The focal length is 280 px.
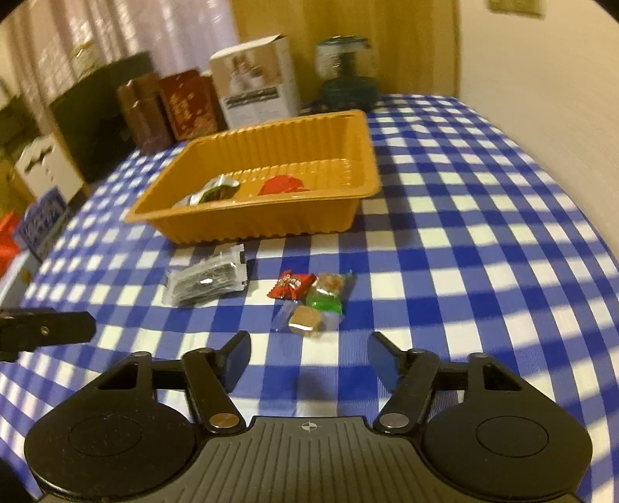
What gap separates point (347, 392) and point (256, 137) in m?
0.361

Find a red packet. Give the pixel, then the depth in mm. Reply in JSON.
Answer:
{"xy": [282, 184], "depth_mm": 312}

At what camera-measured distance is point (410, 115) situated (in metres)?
0.492

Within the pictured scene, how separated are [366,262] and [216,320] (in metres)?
0.144

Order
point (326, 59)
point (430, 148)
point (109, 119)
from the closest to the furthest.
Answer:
point (430, 148)
point (326, 59)
point (109, 119)

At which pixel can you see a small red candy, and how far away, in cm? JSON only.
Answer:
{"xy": [291, 284], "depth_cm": 23.5}

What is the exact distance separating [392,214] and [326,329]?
0.153 meters

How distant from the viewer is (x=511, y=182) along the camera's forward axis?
0.311m

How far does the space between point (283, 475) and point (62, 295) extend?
0.432 m

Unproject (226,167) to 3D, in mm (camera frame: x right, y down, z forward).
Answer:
(-130, -158, 423)

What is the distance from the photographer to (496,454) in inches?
1.57

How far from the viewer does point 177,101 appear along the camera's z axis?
0.504 metres

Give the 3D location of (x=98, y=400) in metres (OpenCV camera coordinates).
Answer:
(-0.053, 0.033, 0.053)

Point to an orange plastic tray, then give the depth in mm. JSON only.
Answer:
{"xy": [348, 128], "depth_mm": 361}

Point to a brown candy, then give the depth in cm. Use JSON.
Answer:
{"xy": [306, 321], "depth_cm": 21.4}

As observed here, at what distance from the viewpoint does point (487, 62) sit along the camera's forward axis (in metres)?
0.386

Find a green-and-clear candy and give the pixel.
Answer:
(328, 292)

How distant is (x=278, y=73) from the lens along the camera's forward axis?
43.9cm

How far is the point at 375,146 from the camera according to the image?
0.412 m

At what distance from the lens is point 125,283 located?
297 mm

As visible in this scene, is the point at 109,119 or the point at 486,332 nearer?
the point at 486,332

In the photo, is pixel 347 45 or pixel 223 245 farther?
pixel 347 45

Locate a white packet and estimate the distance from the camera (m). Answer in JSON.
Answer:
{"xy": [211, 192], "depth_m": 0.347}
